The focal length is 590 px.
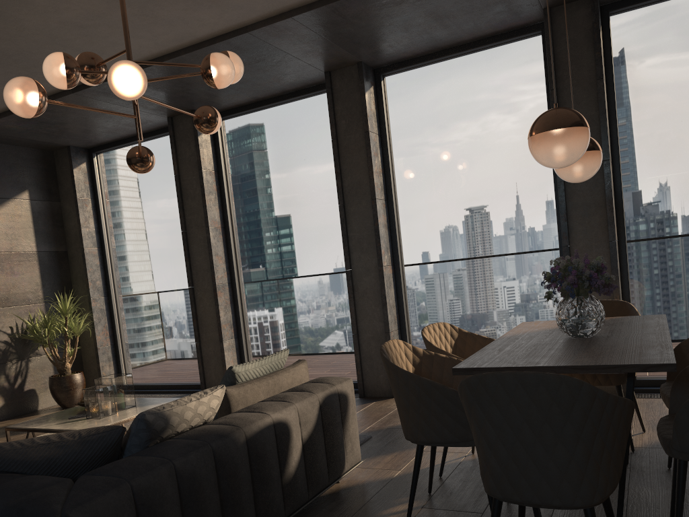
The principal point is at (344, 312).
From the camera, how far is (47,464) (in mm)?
2198

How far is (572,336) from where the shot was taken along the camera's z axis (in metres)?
2.74

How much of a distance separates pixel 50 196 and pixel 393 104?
14.2ft

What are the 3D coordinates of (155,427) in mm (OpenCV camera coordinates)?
(-737, 444, 2312)

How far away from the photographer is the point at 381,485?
3.27 m

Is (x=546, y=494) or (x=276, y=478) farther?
(x=276, y=478)

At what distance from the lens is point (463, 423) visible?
2520 millimetres

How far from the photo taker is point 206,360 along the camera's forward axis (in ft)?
21.1

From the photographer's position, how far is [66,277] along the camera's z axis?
7.21 m

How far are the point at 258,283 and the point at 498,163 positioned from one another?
2738 mm

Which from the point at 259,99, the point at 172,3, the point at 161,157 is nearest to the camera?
the point at 172,3

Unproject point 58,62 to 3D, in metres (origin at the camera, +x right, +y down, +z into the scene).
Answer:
(-1.50, -1.32, 3.13)

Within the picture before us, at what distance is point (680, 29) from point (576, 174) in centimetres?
238

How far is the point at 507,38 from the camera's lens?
4.89 m

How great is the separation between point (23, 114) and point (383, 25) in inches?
109

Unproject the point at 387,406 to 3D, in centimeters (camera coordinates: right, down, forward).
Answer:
(37, 80, 512)

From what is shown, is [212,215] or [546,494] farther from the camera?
[212,215]

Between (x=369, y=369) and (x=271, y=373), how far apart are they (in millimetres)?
2391

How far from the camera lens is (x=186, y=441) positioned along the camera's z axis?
233 cm

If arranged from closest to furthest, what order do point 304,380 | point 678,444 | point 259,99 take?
point 678,444
point 304,380
point 259,99

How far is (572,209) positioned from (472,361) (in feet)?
8.86

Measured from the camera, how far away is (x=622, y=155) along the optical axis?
4637 mm

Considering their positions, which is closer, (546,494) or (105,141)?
(546,494)
